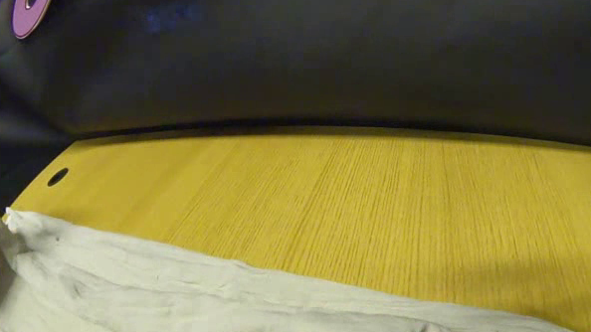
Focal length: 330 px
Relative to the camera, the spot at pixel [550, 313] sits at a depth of 5.4in.
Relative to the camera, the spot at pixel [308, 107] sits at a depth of 14.6in.
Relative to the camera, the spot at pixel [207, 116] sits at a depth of 16.5in.
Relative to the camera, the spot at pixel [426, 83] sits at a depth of 12.0in.
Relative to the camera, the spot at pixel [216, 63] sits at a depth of 14.1in.
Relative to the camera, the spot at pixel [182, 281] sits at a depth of 8.6in.
